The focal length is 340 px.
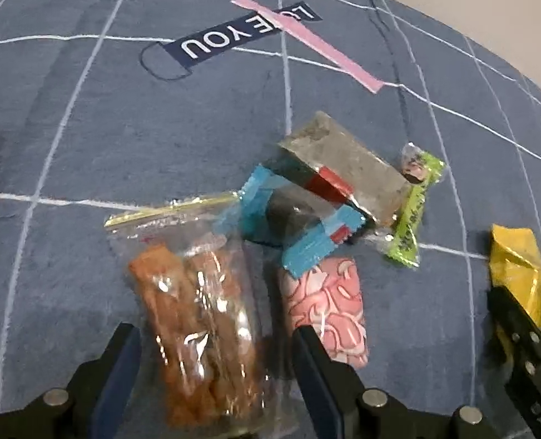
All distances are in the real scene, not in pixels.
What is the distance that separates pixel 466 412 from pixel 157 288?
109 millimetres

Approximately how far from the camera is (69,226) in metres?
0.137

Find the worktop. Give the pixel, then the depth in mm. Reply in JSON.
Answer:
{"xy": [88, 123], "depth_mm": 159}

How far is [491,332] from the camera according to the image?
0.589 feet

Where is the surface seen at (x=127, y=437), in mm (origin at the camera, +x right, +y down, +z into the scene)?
(-56, 90, 110)

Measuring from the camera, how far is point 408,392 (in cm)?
15.0

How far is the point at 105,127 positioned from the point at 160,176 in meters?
0.044

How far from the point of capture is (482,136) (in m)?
0.254

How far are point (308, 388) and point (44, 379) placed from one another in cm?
10.8

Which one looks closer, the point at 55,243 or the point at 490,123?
the point at 55,243

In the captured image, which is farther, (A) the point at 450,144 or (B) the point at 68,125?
(A) the point at 450,144

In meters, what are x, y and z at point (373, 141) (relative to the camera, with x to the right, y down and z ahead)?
(0.066, -0.049, 0.206)

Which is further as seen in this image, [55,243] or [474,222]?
[474,222]

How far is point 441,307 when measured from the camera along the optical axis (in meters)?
0.175

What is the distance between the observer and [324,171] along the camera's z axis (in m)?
0.153

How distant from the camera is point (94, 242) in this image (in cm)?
13.8

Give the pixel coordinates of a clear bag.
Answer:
[204,329]

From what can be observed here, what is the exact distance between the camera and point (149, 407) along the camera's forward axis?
11.8cm

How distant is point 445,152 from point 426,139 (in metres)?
0.019
